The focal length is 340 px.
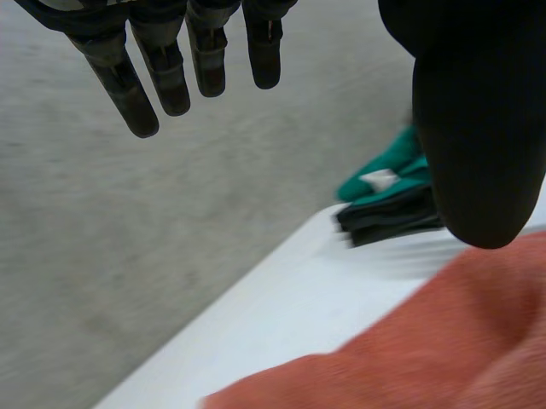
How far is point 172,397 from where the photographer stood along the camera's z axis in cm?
43.0

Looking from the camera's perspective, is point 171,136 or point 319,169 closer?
point 171,136

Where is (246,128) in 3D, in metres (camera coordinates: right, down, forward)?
(-0.070, -0.201, 0.851)

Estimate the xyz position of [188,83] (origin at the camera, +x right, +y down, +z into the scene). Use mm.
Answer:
(-196, -284, 765)

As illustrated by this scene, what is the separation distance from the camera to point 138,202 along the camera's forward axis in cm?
64.1

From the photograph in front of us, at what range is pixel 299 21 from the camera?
3.560ft

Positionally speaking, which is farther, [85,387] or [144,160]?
[144,160]

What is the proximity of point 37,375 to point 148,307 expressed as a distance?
18.2 cm

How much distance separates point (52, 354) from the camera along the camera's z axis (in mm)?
510

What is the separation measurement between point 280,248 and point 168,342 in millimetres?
327

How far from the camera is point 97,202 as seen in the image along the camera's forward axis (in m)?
0.595

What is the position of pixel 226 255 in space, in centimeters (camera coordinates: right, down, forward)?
(-10.5, 10.6, 74.2)

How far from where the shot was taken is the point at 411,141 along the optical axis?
50.7 centimetres

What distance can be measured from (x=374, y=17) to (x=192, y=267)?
52.98 inches

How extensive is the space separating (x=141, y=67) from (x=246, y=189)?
1.138 feet

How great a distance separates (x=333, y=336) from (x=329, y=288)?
0.375 feet

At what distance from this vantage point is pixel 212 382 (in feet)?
1.364

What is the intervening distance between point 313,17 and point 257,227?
79.8cm

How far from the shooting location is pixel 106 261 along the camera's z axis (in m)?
0.584

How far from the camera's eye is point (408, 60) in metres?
1.573

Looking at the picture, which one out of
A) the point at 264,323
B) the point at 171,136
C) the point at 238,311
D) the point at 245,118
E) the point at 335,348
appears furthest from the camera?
the point at 245,118

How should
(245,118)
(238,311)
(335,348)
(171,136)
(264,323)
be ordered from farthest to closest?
(245,118), (171,136), (238,311), (264,323), (335,348)

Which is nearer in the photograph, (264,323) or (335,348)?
(335,348)
